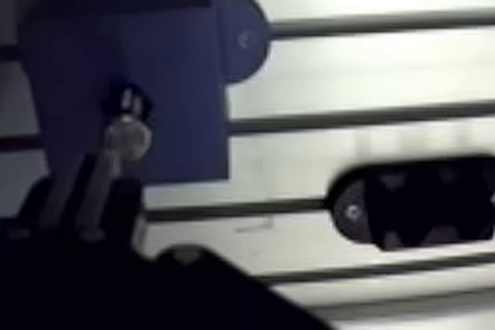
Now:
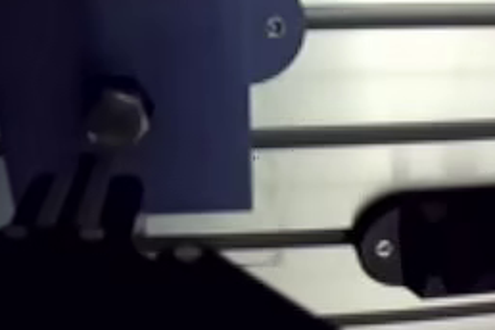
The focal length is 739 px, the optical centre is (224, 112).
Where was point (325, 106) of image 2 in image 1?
[293, 98]
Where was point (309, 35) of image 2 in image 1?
[275, 44]
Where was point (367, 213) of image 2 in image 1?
[337, 184]
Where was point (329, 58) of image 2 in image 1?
[294, 61]
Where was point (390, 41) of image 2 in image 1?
[345, 45]
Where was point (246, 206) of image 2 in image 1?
[227, 178]
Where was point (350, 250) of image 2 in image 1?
[326, 215]
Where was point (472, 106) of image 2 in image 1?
[418, 94]
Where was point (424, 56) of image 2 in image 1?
[375, 56]
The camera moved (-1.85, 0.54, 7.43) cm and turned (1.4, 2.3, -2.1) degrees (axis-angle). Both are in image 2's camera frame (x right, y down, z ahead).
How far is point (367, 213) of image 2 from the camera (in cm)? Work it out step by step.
Match in image 1: (337, 184)
Lens distortion: small
Without the rotation = (337, 184) rotated by (-1.4, -2.3, 2.1) degrees = (304, 205)
Shift in x = 304 − 367 = -63 px
Pixels from centre = 304 − 224 = 80 px
Depth = (focal length × move right − pixels from centre × move ahead) ÷ shift = (739 × (-1.85) − 80 × 7.43) ÷ (-63) = (-1367.15 − 594.4) ÷ (-63) = -1961.55 ÷ (-63) = 31.1 cm
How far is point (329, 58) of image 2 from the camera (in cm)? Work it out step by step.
Match in image 1: (294, 61)
Lens distortion: small
Without the rotation = (294, 61) rotated by (-1.4, -2.3, 2.1) degrees = (266, 81)
Shift in x = 266 − 329 = -63 px
Pixels from centre = 266 − 224 = 42 px
Depth = (focal length × move right − pixels from centre × move ahead) ÷ shift = (739 × (-1.85) − 42 × 7.43) ÷ (-63) = (-1367.15 − 312.06) ÷ (-63) = -1679.21 ÷ (-63) = 26.7 cm
